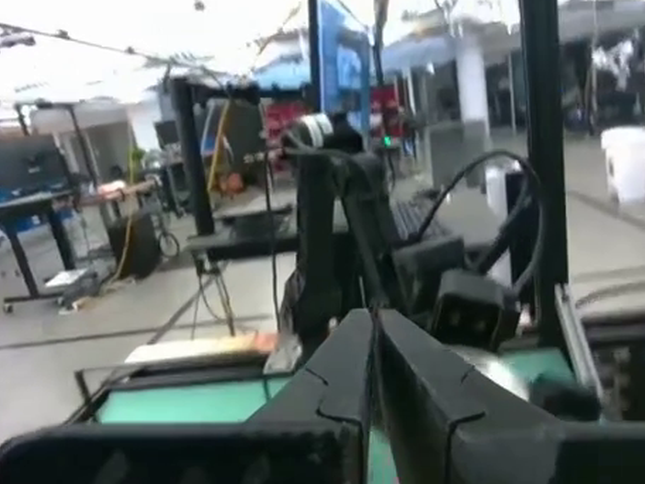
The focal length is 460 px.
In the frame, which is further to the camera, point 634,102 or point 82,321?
point 634,102

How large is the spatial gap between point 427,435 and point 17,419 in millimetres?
3003

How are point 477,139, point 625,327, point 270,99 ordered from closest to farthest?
point 625,327
point 270,99
point 477,139

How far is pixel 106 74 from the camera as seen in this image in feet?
16.42

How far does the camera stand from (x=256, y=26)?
5.04 m

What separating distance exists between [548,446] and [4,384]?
3.51m

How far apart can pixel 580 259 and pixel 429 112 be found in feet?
7.01

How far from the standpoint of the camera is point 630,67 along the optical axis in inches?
165.39

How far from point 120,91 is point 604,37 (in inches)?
194.58

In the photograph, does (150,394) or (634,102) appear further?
(634,102)

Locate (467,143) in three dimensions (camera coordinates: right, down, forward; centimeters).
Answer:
(112.0, -75.8, 352.0)

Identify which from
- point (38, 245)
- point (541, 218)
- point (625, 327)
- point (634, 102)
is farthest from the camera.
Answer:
point (38, 245)

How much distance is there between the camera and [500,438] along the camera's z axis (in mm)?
45

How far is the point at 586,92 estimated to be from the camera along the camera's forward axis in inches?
177.96

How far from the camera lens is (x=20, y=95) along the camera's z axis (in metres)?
4.79

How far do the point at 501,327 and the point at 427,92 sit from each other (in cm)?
451.2

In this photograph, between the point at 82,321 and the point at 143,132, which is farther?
the point at 143,132

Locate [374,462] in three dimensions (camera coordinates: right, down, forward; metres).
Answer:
(0.059, 0.251, 0.516)

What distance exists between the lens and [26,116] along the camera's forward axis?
4734 millimetres

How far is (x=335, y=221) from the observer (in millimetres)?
625

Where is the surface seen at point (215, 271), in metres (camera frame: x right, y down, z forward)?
(-0.288, 0.079, 1.244)

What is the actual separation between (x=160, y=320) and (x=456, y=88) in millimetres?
3431

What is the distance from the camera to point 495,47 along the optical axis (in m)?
4.35
